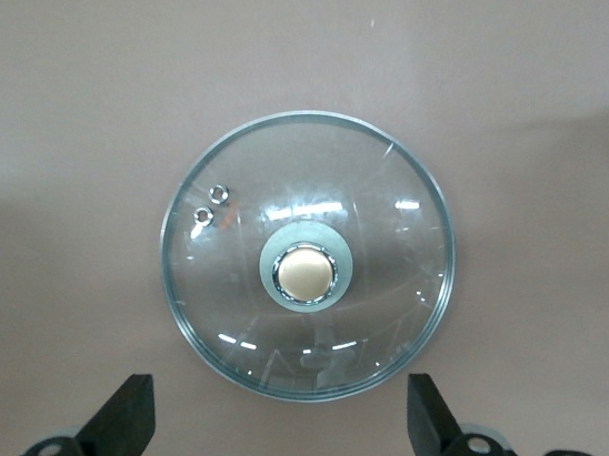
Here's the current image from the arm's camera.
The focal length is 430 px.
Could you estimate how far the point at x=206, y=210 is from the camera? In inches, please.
13.9in
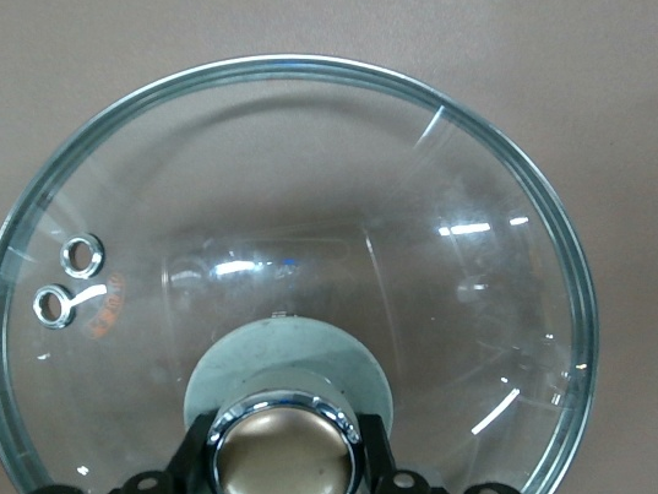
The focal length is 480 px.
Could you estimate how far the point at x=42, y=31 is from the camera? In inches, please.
8.3in
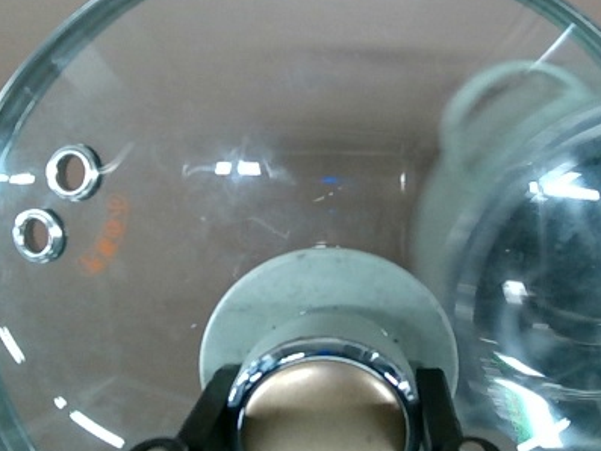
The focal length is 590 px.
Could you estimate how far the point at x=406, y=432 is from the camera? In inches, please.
5.2in
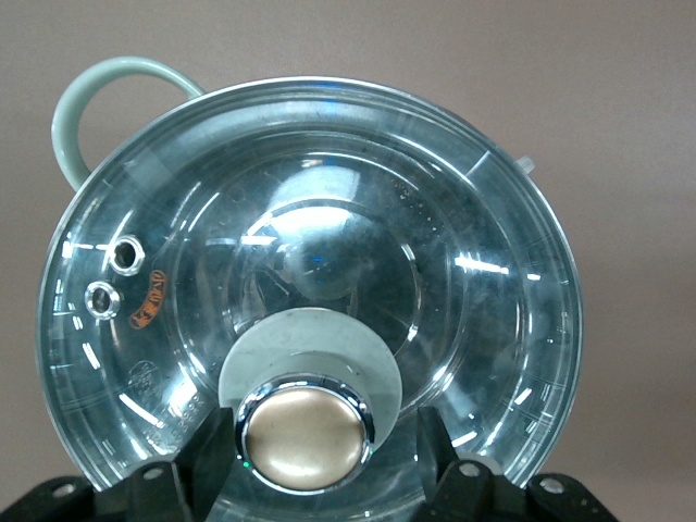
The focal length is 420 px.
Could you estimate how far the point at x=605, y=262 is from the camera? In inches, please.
12.9in
